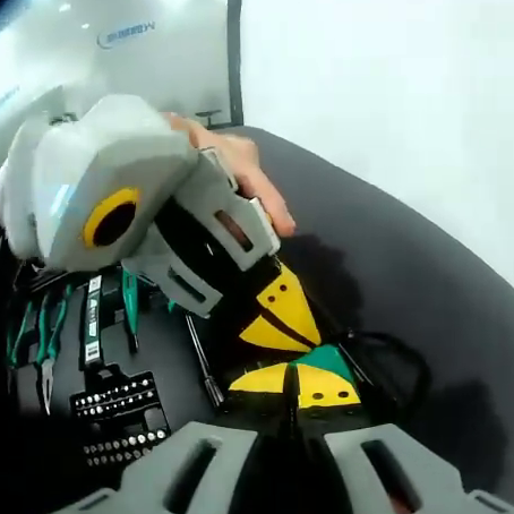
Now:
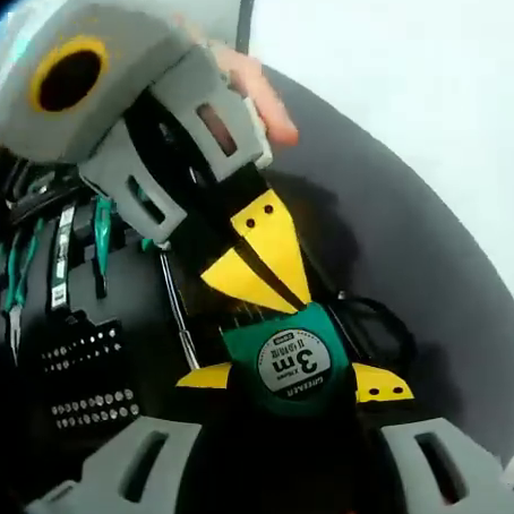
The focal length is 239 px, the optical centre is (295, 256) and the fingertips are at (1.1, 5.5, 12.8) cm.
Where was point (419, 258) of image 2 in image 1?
[427, 289]
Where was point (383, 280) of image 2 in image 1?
[391, 313]
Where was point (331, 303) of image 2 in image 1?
[341, 342]
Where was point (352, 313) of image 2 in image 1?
[364, 348]
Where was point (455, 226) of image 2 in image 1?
[463, 254]
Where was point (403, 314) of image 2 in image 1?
[417, 342]
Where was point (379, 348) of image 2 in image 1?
[396, 377]
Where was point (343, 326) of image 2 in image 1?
[354, 359]
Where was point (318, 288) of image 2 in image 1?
[328, 331]
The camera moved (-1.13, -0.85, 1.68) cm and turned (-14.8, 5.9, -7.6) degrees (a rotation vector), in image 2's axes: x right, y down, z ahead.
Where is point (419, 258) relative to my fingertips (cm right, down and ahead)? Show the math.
Match in image 1: (427, 289)
Lens distortion: too large to triangulate
Estimated depth ≈ 20.1 cm
Right of the camera ≈ 11.5 cm
Down from the camera ≈ 0.2 cm
From the fingertips = (right, down, depth) - fingertips = (11.5, 0.2, 20.1) - (1.1, 5.5, 12.8) = (10.4, -5.3, 7.3) cm
Between the fingers? no
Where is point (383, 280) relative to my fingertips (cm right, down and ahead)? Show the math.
Match in image 1: (391, 313)
Lens distortion: too large to triangulate
Estimated depth ≈ 17.8 cm
Right of the camera ≈ 6.9 cm
Down from the camera ≈ 1.9 cm
From the fingertips = (right, down, depth) - fingertips = (6.9, 1.9, 17.8) - (1.1, 5.5, 12.8) = (5.8, -3.6, 5.0) cm
Between the fingers? no
